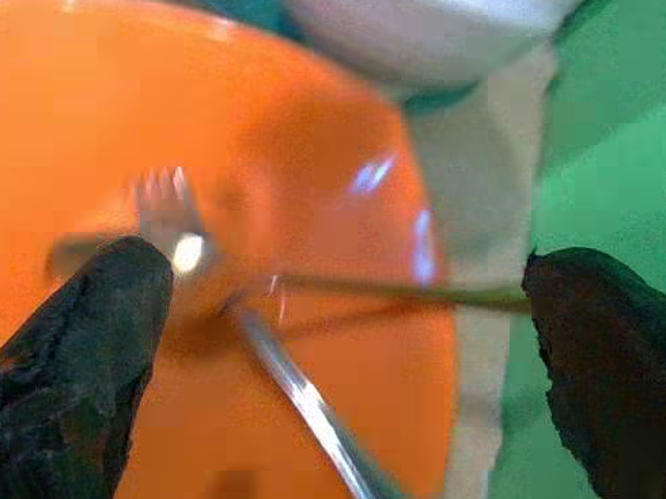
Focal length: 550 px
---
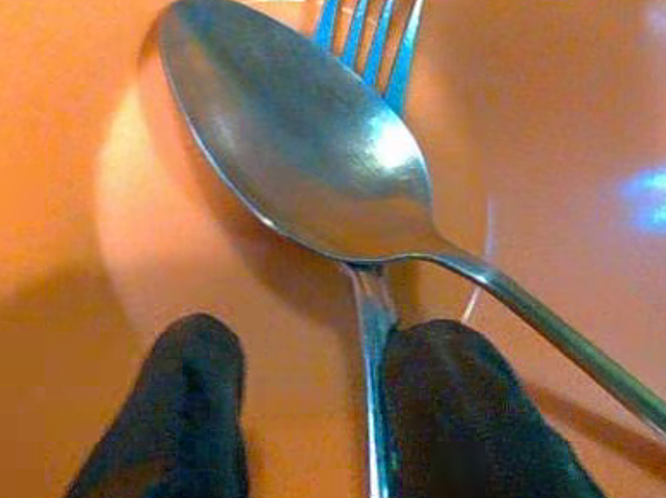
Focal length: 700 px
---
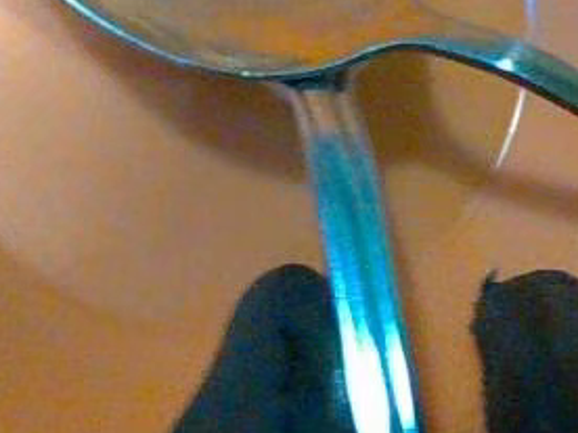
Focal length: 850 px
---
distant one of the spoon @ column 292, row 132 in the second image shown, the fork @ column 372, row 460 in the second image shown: The spoon.
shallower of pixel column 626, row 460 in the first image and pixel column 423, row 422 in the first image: Pixel column 626, row 460 in the first image.
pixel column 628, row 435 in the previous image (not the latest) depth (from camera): 12.8 centimetres.
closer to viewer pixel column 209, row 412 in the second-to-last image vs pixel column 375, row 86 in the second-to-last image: Pixel column 209, row 412 in the second-to-last image.
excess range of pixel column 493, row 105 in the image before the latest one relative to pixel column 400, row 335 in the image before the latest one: 4.7 centimetres.
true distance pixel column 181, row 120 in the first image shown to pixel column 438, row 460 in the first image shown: 14.8 centimetres.
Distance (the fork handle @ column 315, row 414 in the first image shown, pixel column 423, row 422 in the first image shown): 3.7 centimetres.
